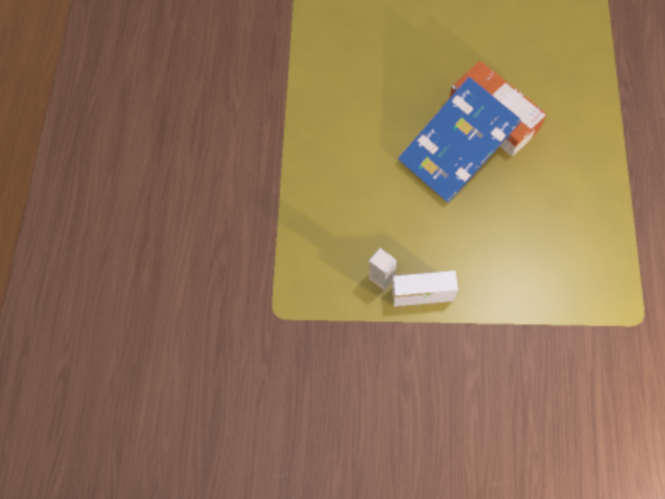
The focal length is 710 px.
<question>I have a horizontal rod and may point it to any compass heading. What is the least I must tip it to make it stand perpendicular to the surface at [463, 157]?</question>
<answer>69°.</answer>
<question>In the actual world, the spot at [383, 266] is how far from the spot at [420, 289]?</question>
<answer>48 mm.</answer>
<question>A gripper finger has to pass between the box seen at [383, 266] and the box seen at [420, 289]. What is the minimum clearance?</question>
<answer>5 mm.</answer>
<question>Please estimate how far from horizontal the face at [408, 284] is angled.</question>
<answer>0°.</answer>
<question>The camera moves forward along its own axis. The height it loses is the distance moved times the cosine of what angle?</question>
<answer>21°.</answer>
